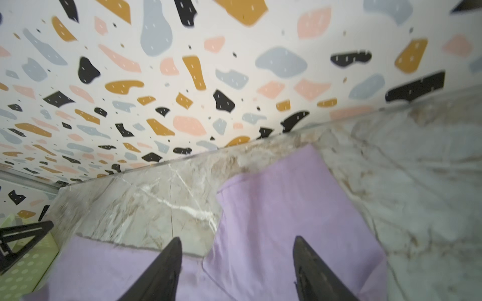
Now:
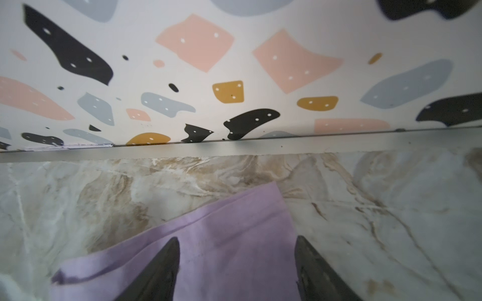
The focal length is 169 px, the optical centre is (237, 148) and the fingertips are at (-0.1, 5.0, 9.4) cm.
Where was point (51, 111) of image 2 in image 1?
[197, 131]
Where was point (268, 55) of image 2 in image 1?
[299, 87]
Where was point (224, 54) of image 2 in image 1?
[281, 91]
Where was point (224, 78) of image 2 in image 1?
[281, 100]
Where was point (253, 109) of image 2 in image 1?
[295, 113]
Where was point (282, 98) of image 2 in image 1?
[309, 104]
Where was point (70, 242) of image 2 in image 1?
[212, 188]
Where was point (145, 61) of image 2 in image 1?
[249, 99]
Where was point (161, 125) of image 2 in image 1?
[247, 130]
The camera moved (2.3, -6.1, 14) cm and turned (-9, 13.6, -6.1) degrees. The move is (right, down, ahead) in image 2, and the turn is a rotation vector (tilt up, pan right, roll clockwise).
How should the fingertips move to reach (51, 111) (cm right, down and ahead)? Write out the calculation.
Match in image 1: (197, 131)
Lens distortion: small
Without the rotation = (197, 131) rotated by (9, -13.6, 6.1) degrees = (153, 93)
Shift in x = 153 - 51 = 102 px
Pixels from centre = 153 - 237 = -84 px
Depth = (focal length * move right - pixels from centre * move ahead) / shift = (169 * 2.3 - (-84) * 14) / 102 = (388.7 - (-1176)) / 102 = 1564.7 / 102 = 15.3 cm
Right of the camera: about -16.9 cm
Down from the camera: about -3.2 cm
Offset = (right, down, depth) - fingertips = (-16.9, -3.2, 15.3) - (-0.1, 5.0, 9.4) = (-16.8, -8.2, 5.9) cm
Is that point where the fingertips would close? no
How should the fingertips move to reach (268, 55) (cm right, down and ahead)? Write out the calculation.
Match in image 1: (299, 87)
Lens distortion: small, but non-square pixels can throw off triangulation
Depth by eye: about 8.9 cm
Right of the camera: about 1.6 cm
Down from the camera: about -4.6 cm
Offset = (right, down, depth) - fingertips = (1.6, -4.6, 8.9) - (-0.1, 5.0, 9.4) = (1.7, -9.6, -0.5) cm
Is that point where the fingertips would close? no
